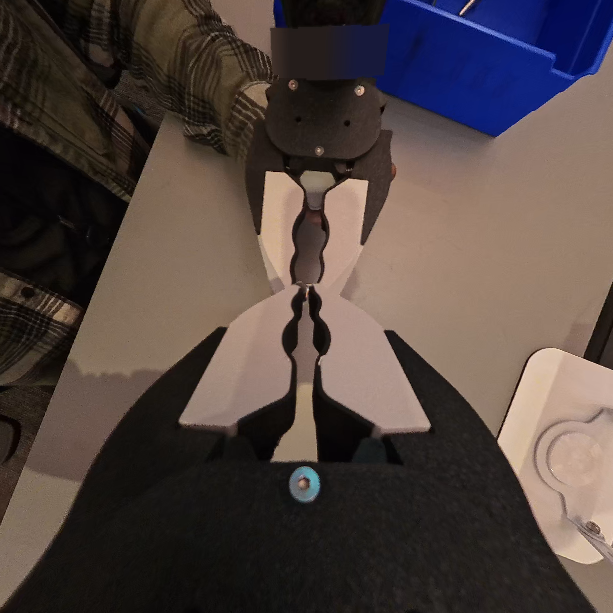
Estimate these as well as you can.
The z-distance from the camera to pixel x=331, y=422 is 2.8 in.
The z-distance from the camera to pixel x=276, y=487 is 1.9 in.
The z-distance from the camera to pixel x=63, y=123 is 9.4 in.
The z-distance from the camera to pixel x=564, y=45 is 10.1 in.
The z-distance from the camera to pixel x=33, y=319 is 10.8 in.
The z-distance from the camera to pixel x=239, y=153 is 10.0 in.
